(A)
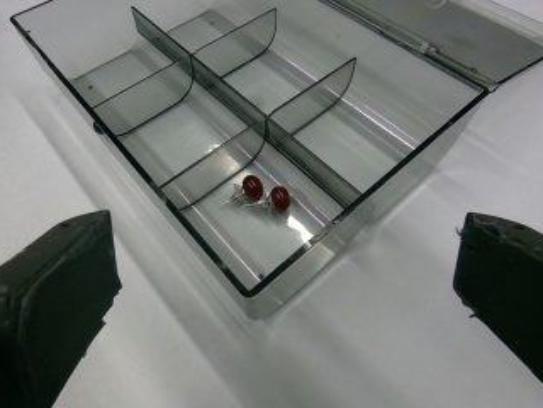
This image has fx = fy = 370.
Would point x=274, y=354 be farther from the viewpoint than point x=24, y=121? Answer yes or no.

no

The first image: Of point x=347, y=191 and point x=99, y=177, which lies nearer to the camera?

Point x=347, y=191 is nearer.

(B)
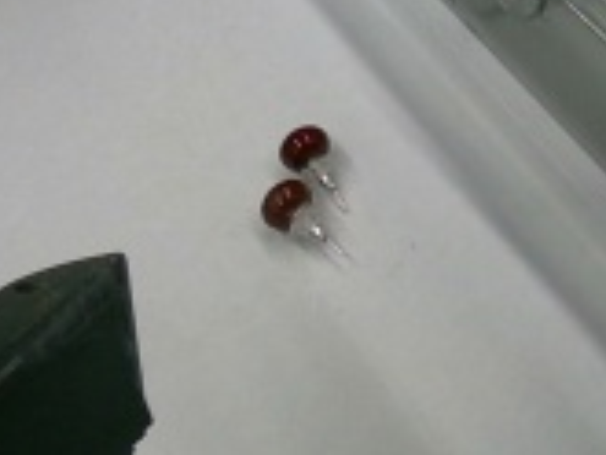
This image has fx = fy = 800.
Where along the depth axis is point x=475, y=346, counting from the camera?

Roughly 155 mm from the viewpoint.

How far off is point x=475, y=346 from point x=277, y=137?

Somewhere around 70 mm.

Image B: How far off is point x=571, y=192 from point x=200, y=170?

Roughly 85 mm in a straight line.

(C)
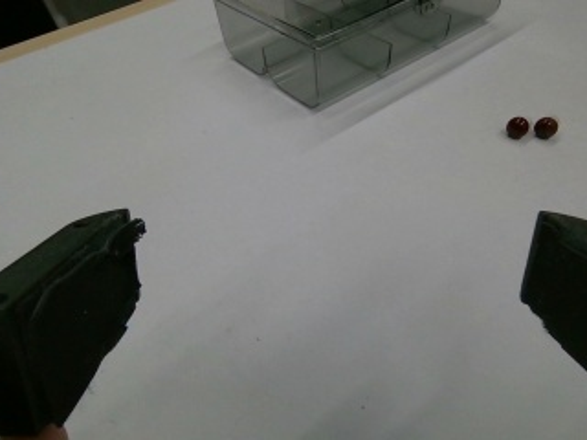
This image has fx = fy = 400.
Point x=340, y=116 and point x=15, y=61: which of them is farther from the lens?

Point x=15, y=61, it's more distant.

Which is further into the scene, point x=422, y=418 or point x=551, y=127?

Looks like point x=551, y=127.

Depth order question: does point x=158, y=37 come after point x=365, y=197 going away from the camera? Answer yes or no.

yes

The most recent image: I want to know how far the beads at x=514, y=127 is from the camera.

216 mm, roughly.

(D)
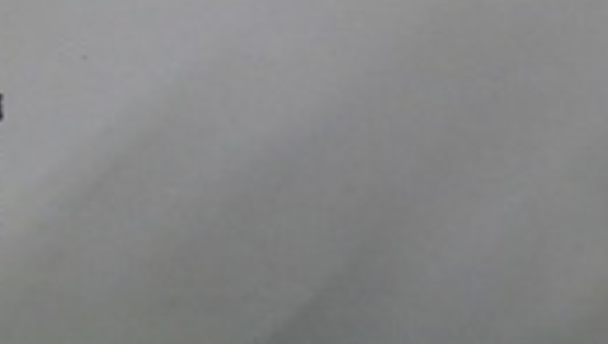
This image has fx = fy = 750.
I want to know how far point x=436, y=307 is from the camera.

About 131 mm.

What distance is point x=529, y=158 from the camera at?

I'd say 138 mm.

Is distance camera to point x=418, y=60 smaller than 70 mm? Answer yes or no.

no

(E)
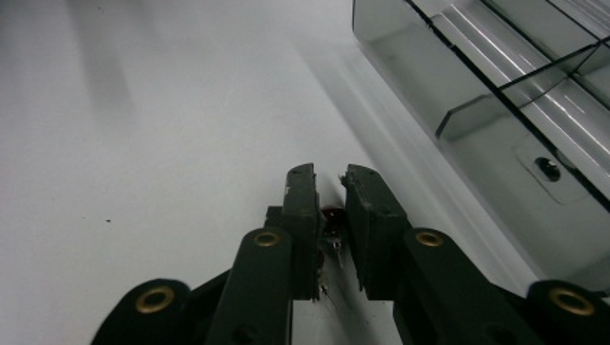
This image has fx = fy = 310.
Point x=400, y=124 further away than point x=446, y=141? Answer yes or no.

yes

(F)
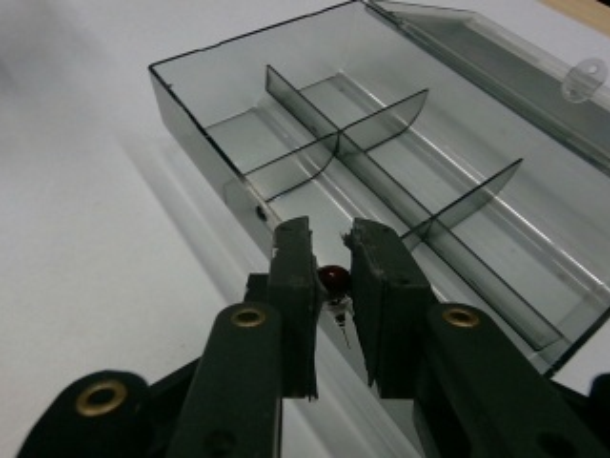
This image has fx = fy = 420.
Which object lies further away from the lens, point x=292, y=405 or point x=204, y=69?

Point x=204, y=69 is farther.

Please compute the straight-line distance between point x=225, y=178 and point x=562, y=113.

Roughly 213 mm.

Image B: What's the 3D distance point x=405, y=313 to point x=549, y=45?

Straight line: 61 mm.

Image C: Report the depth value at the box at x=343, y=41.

I'd say 232 mm.

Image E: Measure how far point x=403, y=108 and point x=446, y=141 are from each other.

I get 30 mm.

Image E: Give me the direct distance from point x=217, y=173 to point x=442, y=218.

It's about 88 mm.

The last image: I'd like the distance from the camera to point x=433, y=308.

73 mm or so.

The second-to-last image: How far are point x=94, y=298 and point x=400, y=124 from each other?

They're about 132 mm apart.

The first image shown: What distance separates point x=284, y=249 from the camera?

About 160 mm.

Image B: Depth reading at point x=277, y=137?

Point x=277, y=137 sits about 192 mm away.

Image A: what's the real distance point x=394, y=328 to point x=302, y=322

Roughly 35 mm.

